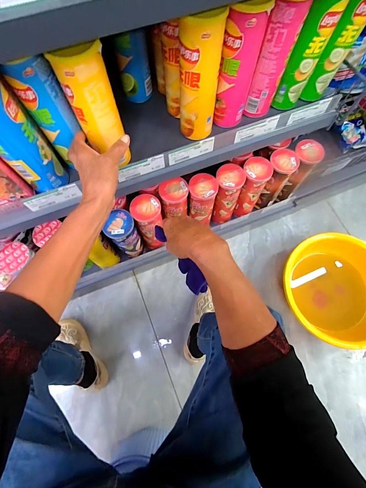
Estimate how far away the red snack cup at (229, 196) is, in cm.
67.1
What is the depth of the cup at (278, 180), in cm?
68.3
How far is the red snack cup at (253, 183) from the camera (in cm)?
67.8
